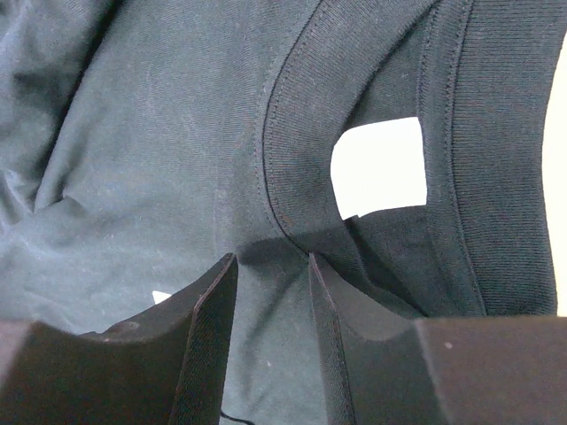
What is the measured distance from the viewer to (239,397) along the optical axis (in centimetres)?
20.0

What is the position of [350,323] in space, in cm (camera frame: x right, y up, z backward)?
(1.4, -2.4, -7.6)

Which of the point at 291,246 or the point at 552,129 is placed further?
the point at 291,246

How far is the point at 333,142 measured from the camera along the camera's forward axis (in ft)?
0.41

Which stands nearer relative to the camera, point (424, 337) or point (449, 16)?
point (424, 337)

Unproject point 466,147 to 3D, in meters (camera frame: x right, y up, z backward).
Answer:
(0.055, 0.021, -0.106)

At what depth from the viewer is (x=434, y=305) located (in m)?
0.13

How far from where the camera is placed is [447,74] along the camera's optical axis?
0.10m

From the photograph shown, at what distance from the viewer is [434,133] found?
108mm

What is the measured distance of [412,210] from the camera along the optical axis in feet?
0.39

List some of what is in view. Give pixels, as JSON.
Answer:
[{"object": "ribbed collar", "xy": [292, 159]}]

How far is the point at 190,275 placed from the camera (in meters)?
0.19

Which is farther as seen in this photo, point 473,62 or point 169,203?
point 169,203

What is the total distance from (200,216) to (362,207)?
0.272 feet

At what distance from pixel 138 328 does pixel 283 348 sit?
110 millimetres

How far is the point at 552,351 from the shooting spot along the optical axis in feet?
0.10

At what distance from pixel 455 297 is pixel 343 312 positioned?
59 mm

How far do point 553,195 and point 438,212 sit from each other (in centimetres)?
3.1
